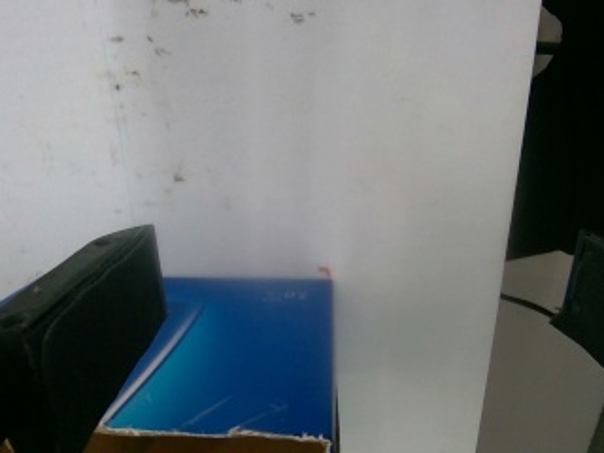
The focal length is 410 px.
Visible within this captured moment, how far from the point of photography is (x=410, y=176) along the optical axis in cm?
30.6

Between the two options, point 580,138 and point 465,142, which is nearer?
point 465,142

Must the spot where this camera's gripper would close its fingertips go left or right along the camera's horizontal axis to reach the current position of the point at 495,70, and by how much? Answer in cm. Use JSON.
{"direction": "right", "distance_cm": 12.0}

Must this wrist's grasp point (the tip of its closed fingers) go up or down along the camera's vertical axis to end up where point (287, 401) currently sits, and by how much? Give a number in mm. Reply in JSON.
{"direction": "down", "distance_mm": 81}

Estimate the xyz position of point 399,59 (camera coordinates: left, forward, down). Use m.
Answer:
(-0.068, 0.281, -0.116)

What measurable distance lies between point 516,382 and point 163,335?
117.5 cm

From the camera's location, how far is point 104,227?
33.5cm

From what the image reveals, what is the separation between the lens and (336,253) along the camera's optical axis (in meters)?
0.330

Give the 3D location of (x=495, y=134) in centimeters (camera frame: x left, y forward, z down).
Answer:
(-14.2, 29.2, -6.7)

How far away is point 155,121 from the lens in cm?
30.5

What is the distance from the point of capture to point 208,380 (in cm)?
22.4

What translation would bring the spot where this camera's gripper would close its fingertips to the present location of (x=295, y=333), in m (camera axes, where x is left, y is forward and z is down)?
(0.019, 0.153, 0.062)

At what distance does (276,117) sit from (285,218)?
3.00 inches

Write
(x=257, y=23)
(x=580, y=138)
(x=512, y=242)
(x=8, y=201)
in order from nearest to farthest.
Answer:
(x=257, y=23), (x=8, y=201), (x=580, y=138), (x=512, y=242)

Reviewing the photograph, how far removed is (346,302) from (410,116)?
0.520 ft

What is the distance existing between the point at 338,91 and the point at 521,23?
5.15 inches

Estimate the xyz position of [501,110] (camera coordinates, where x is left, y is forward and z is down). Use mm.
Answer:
(-143, 287, -83)

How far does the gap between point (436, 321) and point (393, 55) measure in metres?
0.216

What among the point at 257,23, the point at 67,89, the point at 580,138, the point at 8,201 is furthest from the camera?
the point at 580,138

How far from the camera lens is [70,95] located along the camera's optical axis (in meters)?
0.303

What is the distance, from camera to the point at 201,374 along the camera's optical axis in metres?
0.229

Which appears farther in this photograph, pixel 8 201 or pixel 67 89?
pixel 8 201

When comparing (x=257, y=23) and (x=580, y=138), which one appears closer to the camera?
(x=257, y=23)

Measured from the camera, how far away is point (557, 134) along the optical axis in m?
0.404

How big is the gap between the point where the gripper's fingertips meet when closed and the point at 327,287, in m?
0.214

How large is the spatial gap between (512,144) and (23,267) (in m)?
0.403

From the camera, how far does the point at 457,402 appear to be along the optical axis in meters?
0.371
